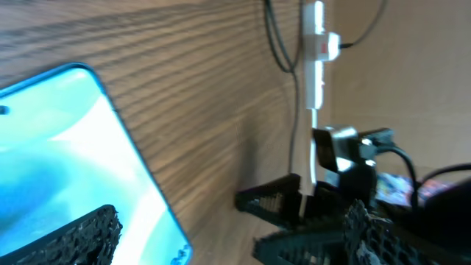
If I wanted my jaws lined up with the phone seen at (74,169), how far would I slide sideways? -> left by 0.070 metres
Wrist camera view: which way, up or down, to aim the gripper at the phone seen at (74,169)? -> up
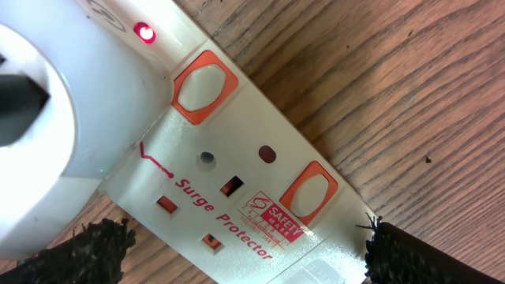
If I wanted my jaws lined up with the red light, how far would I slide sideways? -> left by 0.032 metres
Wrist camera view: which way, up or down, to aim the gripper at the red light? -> up
